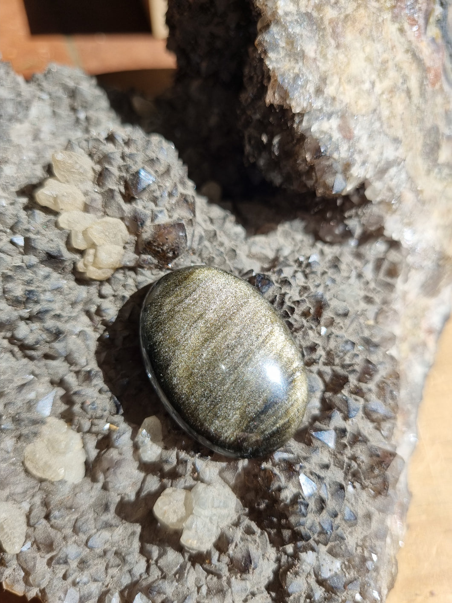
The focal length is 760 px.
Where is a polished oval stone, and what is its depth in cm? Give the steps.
Location: (223, 362)
Endpoints: (167, 275), (277, 447)
Size in pixels = √((277 − 167)² + (447 − 275)²) = 204 px
Real size ≈ 3.9 cm
Distance = focal length × real size / size in pixels = 760 × 3.9 / 204 = 14.5 cm
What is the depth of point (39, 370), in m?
0.15
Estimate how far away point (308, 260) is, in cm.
17.4
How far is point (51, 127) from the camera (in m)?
0.18
